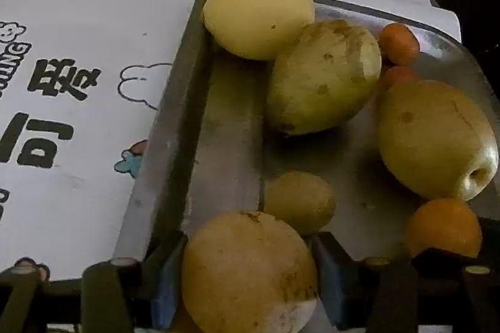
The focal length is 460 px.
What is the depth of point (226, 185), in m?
0.202
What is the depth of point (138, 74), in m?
0.244
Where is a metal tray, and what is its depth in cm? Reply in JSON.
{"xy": [177, 135], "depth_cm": 20.3}
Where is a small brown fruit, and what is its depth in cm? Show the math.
Position in the image: (297, 200)
Edges: (268, 179), (331, 219)
Size in pixels = sqrt((331 - 268)^2 + (219 - 179)^2) = 75 px
True size ≈ 3.0 cm
Depth = focal length * true size / size in pixels = 460 * 3.0 / 75 = 18.4 cm
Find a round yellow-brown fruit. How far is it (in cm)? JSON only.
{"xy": [245, 301], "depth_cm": 12.9}
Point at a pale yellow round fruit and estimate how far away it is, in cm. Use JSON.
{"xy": [257, 10], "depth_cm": 24.2}
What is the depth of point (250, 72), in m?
0.264
